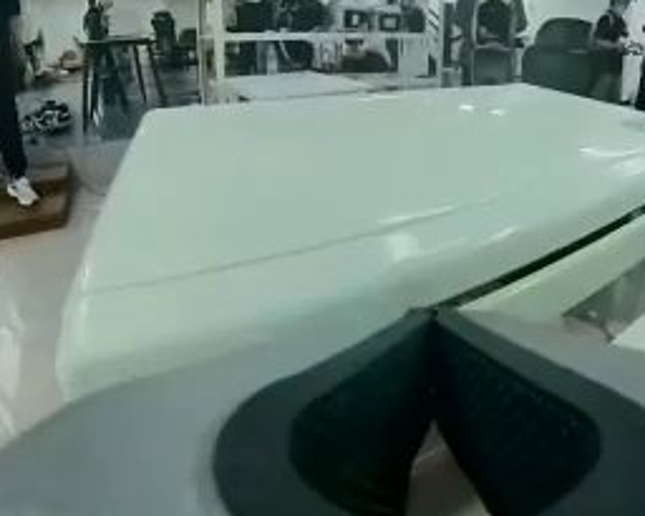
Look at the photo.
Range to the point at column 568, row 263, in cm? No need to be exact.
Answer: 14 cm
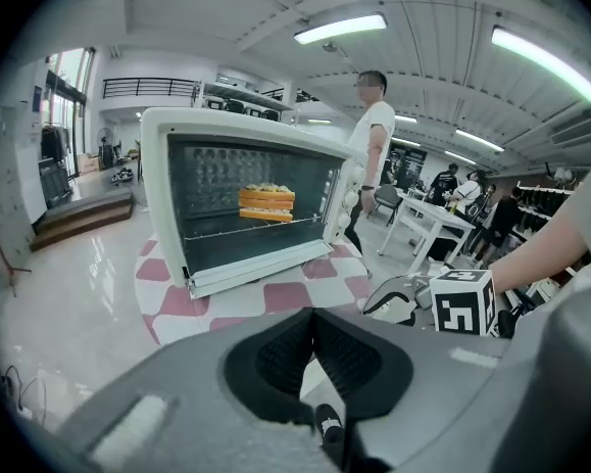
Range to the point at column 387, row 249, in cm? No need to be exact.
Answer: 192 cm
